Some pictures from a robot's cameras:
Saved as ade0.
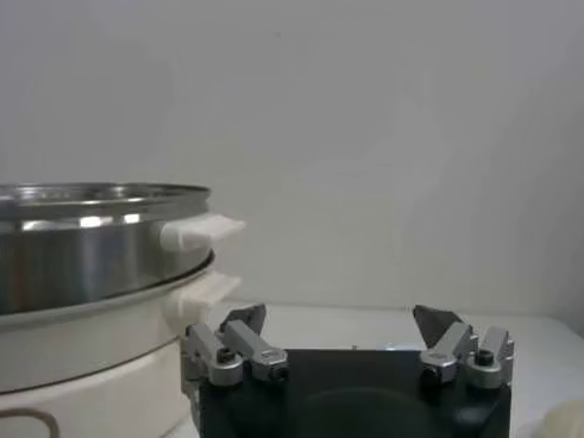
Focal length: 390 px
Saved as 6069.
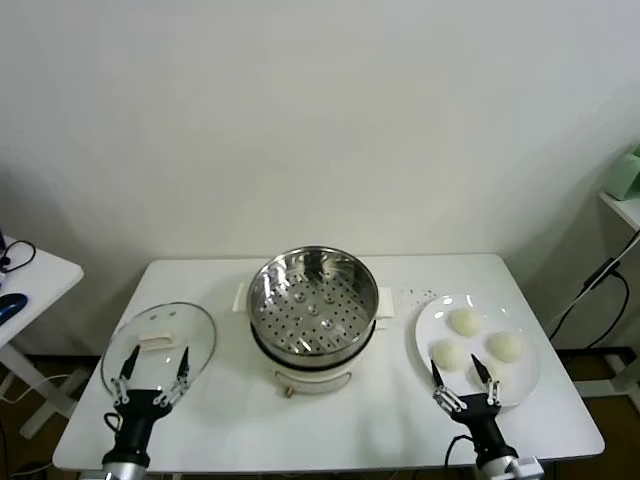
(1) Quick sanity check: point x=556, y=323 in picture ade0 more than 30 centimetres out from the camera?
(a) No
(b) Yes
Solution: b
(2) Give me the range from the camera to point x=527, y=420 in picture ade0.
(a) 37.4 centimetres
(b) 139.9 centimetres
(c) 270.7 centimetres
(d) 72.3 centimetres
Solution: a
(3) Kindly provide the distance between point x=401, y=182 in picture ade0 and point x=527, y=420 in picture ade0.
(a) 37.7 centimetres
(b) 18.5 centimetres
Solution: a
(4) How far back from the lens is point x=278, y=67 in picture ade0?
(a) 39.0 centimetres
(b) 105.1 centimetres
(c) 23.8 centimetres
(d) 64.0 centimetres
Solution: d
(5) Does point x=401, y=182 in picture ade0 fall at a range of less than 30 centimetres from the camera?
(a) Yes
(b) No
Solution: b
